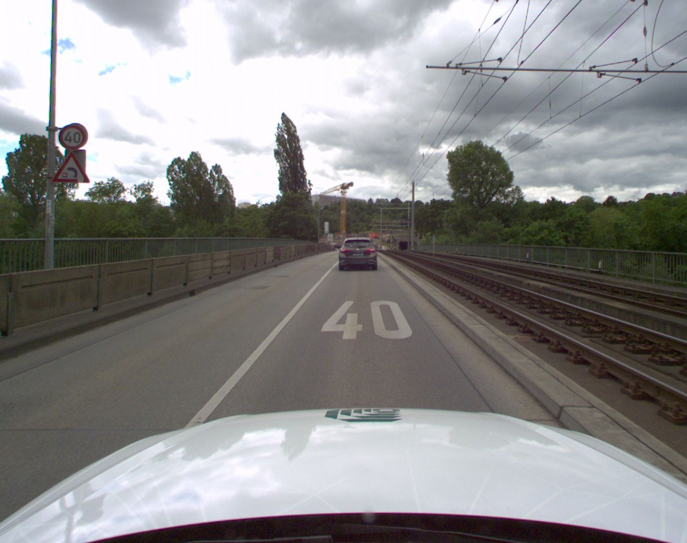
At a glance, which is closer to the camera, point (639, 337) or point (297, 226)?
point (639, 337)

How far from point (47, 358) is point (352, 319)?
14.8ft

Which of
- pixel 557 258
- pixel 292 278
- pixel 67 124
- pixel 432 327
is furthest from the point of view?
pixel 557 258

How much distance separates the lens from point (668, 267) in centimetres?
1377

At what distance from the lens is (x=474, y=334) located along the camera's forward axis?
665 cm

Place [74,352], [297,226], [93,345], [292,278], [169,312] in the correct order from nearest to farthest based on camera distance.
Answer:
[74,352]
[93,345]
[169,312]
[292,278]
[297,226]

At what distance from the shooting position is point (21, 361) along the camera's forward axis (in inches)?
224

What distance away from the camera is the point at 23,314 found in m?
6.69

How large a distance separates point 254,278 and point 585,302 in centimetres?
1087

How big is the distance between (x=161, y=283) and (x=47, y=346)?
4.80 metres

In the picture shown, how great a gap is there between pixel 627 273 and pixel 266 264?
15.3 meters

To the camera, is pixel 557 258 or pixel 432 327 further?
pixel 557 258

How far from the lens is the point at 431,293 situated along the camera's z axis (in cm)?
1086

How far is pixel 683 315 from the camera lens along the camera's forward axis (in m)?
8.40

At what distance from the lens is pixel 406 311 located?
9.16m

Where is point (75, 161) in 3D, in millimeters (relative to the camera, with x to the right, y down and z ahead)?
(-6172, -2526, 10599)

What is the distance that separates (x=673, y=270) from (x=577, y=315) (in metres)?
7.48

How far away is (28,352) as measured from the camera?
607cm

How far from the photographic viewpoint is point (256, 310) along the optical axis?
9.52 m

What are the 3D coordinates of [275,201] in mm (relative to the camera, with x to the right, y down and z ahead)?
(-11759, -12132, 79647)

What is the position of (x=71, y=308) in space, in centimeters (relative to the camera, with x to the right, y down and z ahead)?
(-444, 57, 769)

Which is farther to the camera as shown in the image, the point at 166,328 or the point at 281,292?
the point at 281,292

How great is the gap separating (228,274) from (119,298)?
23.6 feet
